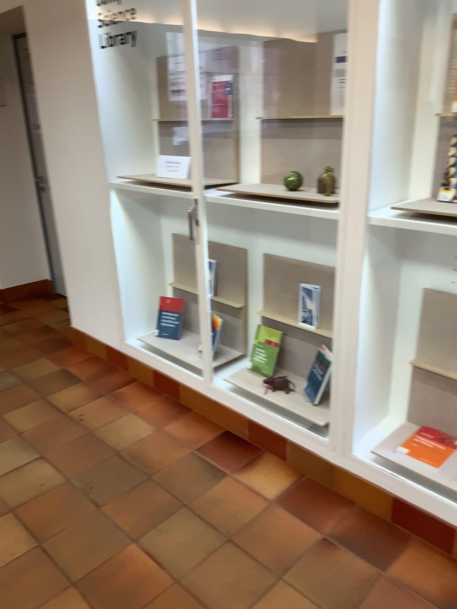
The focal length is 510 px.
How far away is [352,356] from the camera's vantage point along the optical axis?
6.31 ft

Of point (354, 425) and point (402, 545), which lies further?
point (354, 425)

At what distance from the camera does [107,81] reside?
2.71 meters

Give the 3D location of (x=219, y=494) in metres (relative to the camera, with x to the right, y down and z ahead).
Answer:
(-0.04, 0.82, 2.10)

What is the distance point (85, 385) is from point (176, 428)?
723 mm

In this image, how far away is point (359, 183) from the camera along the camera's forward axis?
166 centimetres

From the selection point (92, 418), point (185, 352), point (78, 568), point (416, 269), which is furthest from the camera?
point (185, 352)

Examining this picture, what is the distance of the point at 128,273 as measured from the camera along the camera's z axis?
3.06 meters

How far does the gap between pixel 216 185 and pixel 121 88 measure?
36.1 inches

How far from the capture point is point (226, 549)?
1.83 m

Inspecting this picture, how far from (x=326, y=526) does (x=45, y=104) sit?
2.66 m

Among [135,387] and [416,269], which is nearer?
[416,269]

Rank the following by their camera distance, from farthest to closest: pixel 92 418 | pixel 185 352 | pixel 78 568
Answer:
pixel 185 352
pixel 92 418
pixel 78 568

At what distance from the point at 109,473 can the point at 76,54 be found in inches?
83.1

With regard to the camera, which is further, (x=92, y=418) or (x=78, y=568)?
(x=92, y=418)

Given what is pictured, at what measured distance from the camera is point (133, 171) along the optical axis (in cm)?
292

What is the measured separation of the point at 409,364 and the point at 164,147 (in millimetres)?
1699

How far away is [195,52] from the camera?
7.94 ft

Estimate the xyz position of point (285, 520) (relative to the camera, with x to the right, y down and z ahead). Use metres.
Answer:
(0.22, 0.86, 1.94)

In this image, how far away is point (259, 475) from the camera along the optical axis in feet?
7.21

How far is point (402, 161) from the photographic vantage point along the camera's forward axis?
70.2 inches

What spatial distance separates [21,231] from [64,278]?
4.49 ft

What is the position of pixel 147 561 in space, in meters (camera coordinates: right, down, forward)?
(-0.28, 0.93, 1.79)
